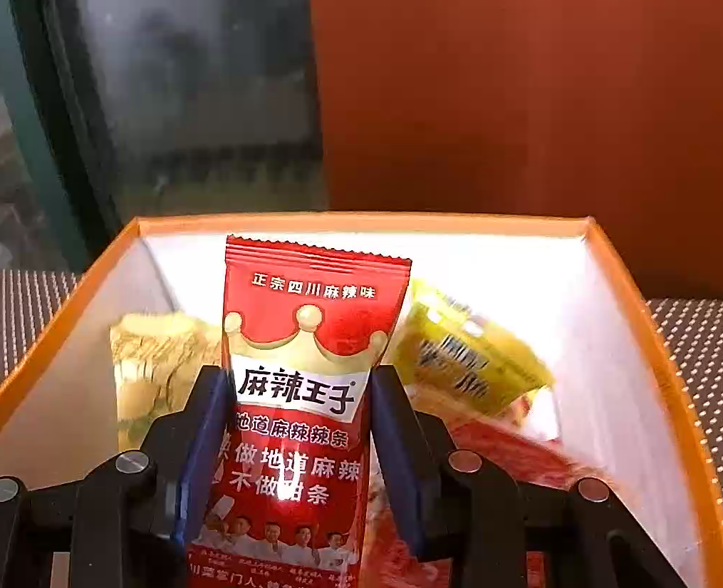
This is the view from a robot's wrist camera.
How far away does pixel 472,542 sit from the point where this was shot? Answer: Approx. 6.5 cm.
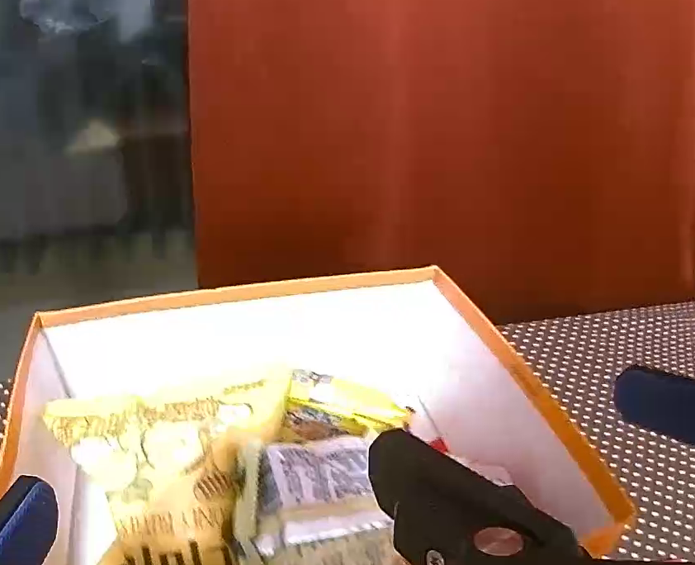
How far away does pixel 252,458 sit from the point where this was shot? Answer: Approx. 22.4 cm.
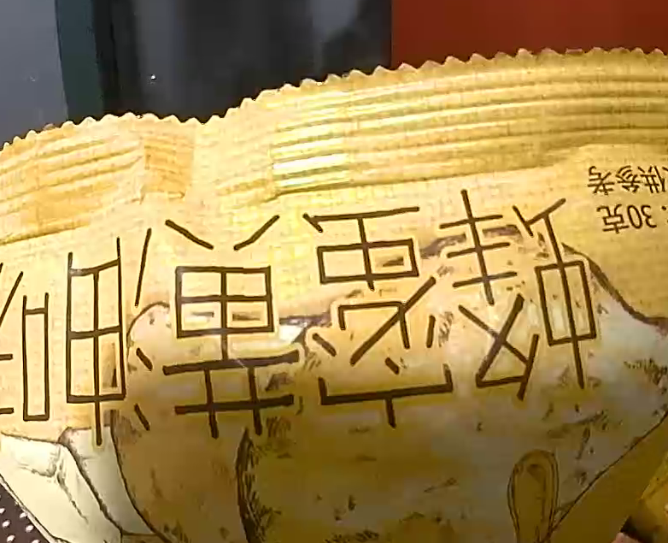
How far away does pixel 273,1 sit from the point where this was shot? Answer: Approx. 70.4 cm.
